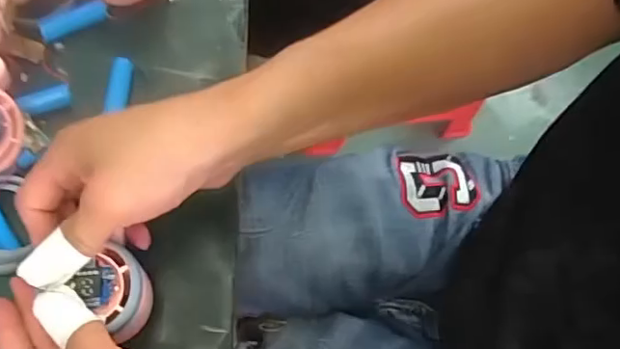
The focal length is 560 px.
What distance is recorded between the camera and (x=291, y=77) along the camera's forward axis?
0.954 feet

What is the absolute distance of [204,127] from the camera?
27.8 cm

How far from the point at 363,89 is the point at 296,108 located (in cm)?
3.9

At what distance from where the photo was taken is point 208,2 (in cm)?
42.1

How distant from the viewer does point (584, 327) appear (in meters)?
0.351

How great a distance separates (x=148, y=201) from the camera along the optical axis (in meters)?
0.270

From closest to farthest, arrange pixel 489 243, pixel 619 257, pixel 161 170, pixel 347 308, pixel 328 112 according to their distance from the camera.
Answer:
pixel 161 170
pixel 328 112
pixel 619 257
pixel 489 243
pixel 347 308

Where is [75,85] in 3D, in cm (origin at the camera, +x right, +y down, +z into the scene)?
(-16.9, -6.5, 38.5)

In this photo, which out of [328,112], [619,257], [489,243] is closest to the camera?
[328,112]

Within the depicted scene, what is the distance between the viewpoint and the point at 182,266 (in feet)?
1.127

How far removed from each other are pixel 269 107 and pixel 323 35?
0.182ft

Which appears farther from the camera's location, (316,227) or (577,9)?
(316,227)

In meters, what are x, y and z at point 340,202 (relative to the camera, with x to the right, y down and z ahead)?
(0.022, 0.025, 0.476)

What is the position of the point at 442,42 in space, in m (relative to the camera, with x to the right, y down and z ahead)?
(0.065, -0.067, 0.315)

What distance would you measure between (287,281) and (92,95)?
0.713 ft

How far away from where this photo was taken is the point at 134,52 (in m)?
0.394

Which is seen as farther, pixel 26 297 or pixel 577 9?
pixel 577 9

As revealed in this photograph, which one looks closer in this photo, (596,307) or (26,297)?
(26,297)

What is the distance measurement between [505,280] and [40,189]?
32.3 cm

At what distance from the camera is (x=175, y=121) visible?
280mm

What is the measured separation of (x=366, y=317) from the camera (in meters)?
0.500

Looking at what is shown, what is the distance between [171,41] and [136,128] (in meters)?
0.144

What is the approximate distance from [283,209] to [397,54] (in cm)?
20.7
